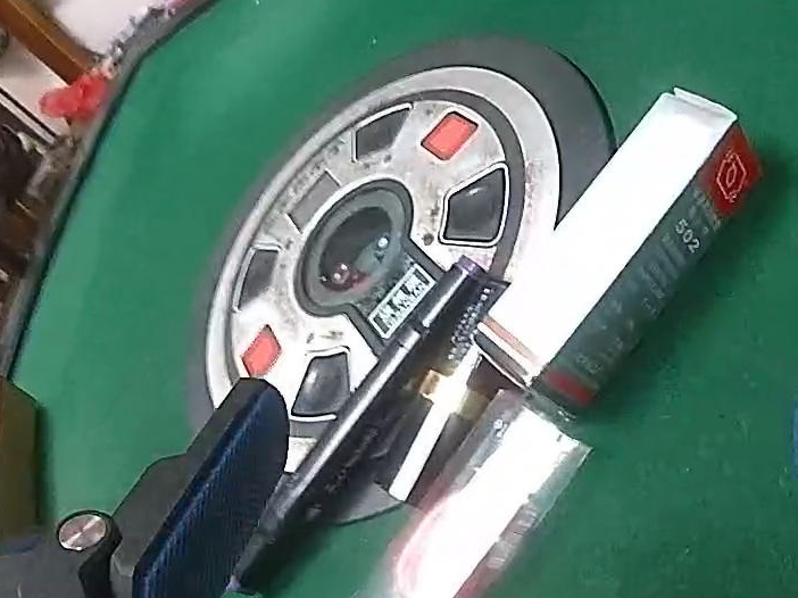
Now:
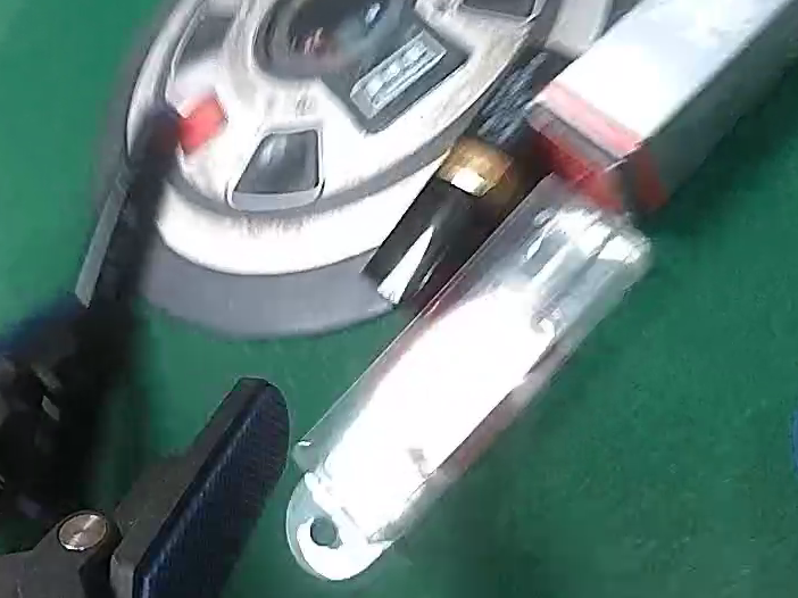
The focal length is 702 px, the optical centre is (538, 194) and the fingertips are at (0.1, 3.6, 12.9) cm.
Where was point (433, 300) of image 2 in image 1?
[429, 494]
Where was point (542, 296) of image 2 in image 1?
[505, 483]
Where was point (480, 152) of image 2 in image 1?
[448, 373]
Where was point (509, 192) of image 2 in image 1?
[474, 404]
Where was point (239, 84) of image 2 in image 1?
[286, 317]
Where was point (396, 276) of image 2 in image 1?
[401, 479]
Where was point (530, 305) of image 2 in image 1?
[495, 492]
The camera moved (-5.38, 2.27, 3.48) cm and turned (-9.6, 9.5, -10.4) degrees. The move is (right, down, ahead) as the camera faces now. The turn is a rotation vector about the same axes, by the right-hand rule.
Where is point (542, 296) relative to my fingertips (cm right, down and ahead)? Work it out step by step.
In image 1: (505, 483)
Lens distortion: large, but it mostly cancels out here
With the camera's turn undone = (505, 483) rotated by (9.6, -9.5, 10.4) degrees = (351, 339)
Parallax in x = 351 - 542 = -191 px
Pixels from centre = 351 - 538 = -187 px
Depth = (focal length · move right - pixels from centre · move ahead) / parallax = (702 · (-5.38) - (-187) · 3.48) / (-191) = (-3776.76 - (-650.76)) / (-191) = -3126 / (-191) = 16.4 cm
Right of the camera = (x - centre x) · depth / focal length = (542 - 538) · 16.4 / 702 = 0.1 cm
Down from the camera = (y - centre y) · depth / focal length = (296 - 194) · 16.4 / 702 = 2.4 cm
Offset = (right, down, depth) - fingertips = (0.1, 2.4, 16.4) - (0.1, 3.6, 12.9) = (0.0, -1.2, 3.5) cm
Between the fingers? no
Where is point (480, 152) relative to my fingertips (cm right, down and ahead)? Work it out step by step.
In image 1: (448, 373)
Lens distortion: small
With the camera's turn undone = (448, 373) rotated by (9.6, -9.5, 10.4) degrees = (309, 227)
Parallax in x = 309 - 480 = -171 px
Pixels from centre = 309 - 538 = -229 px
Depth = (focal length · move right - pixels from centre · move ahead) / parallax = (702 · (-5.38) - (-229) · 3.48) / (-171) = (-3776.76 - (-796.92)) / (-171) = -2979.84 / (-171) = 17.4 cm
Right of the camera = (x - centre x) · depth / focal length = (480 - 538) · 17.4 / 702 = -1.4 cm
Down from the camera = (y - centre y) · depth / focal length = (152 - 194) · 17.4 / 702 = -1.0 cm
Offset = (right, down, depth) - fingertips = (-1.4, -1.0, 17.4) - (0.1, 3.6, 12.9) = (-1.5, -4.6, 4.5) cm
Between the fingers? no
